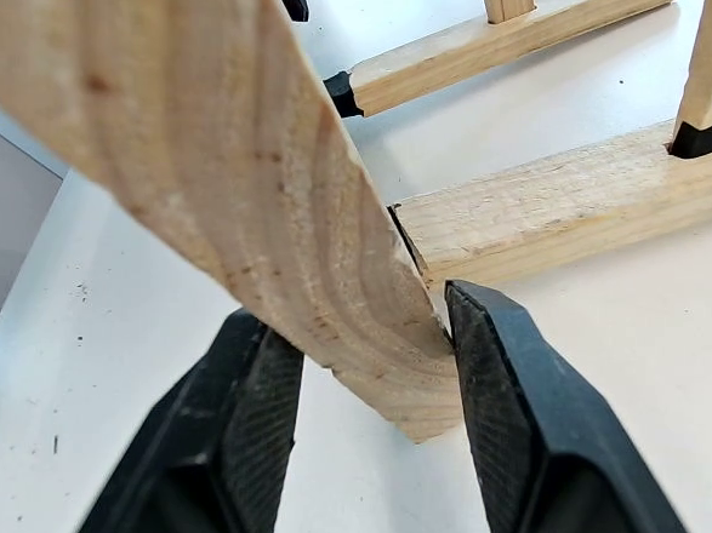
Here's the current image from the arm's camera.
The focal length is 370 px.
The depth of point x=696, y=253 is 11.8 centimetres.
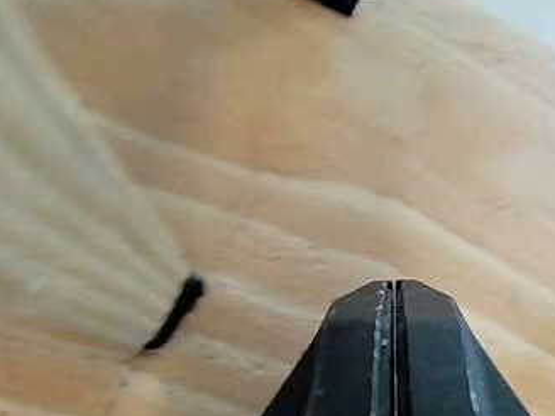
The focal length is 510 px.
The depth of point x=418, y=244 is 12.1 centimetres.
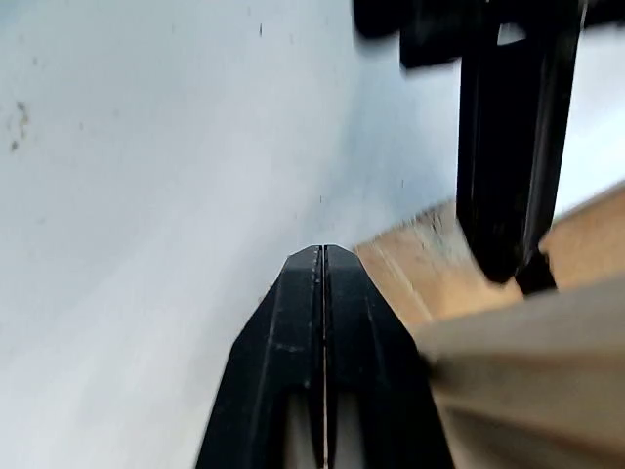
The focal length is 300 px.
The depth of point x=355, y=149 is 16.4 centimetres.
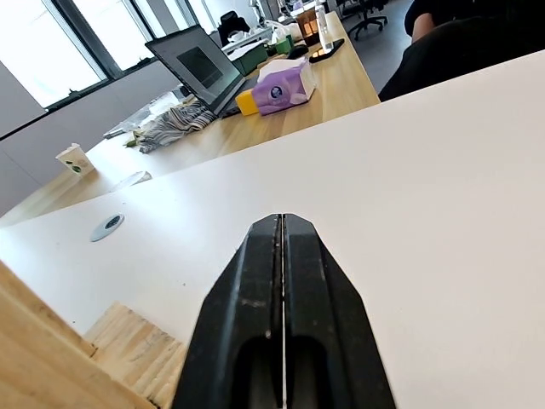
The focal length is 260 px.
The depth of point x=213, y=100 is 75.7 centimetres.
